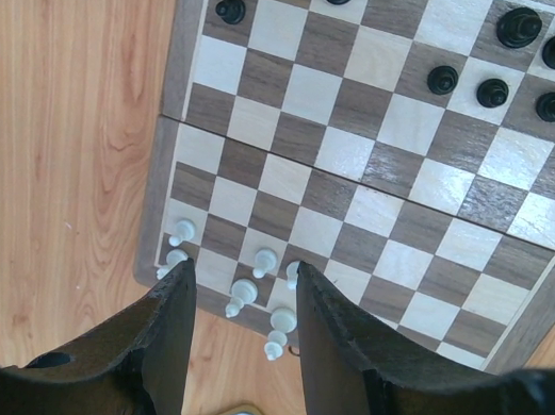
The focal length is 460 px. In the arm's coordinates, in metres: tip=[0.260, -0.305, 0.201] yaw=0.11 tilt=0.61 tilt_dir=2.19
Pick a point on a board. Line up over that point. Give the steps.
Board: at (296, 92)
Going straight down, the gripper lands at: (329, 158)
Offset right in the image ≈ -0.024 m
Offset up in the image ≈ 0.041 m
Image right, in the arm's axes = (cos(yaw), sin(yaw)) = (cos(0.11), sin(0.11)) = (0.994, 0.110)
Image up, in the arm's axes = (-sin(yaw), cos(yaw)) = (-0.110, 0.994)
Move = offset right · image right + offset up · image up = -0.024 · (0.994, 0.110) + 0.041 · (-0.110, 0.994) = (-0.028, 0.038) m
Goal = tip + move = (0.260, -0.305) + (-0.028, 0.038) = (0.232, -0.267) m
Length of the move = √((-0.028)² + 0.038²) = 0.047 m
Already lined up (within 0.02 m)? 0.047 ≥ 0.02, so no
